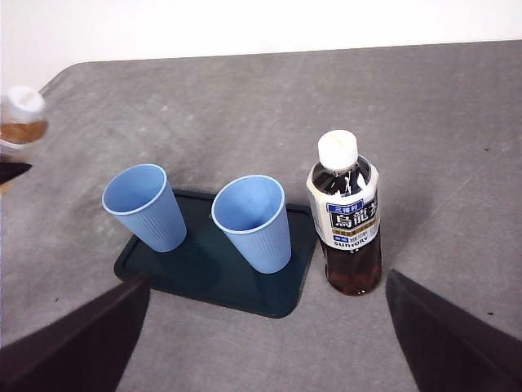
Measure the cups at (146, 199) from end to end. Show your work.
Physical size ≈ 12.0 cm
Endpoints: (117, 175), (186, 233)
Size in the image = √((186 - 117)² + (233 - 175)²) = 90 px
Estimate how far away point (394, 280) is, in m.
0.11
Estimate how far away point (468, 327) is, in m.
0.08
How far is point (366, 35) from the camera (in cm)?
72.3
